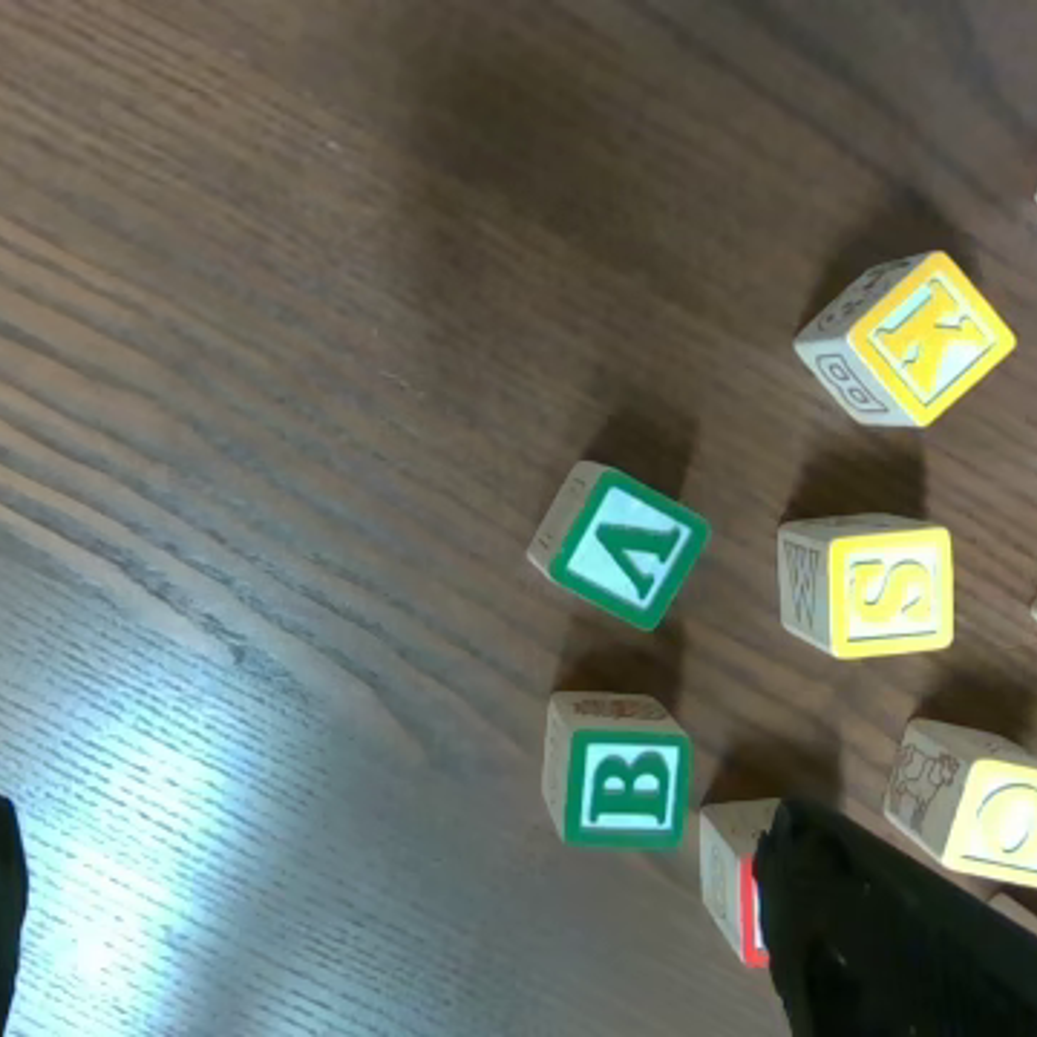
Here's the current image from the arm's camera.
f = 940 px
With col = 1 - int(2 * x / width), which index would the yellow block @ 931,335 get, column 1 or column 0? Return JSON.
Answer:
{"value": "column 0"}
If a pan meant to centre the yellow block @ 931,335 went the right way but far too far, which edge of the view would the yellow block @ 931,335 drift toward, left or right? Return JSON.
Answer:
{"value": "left"}
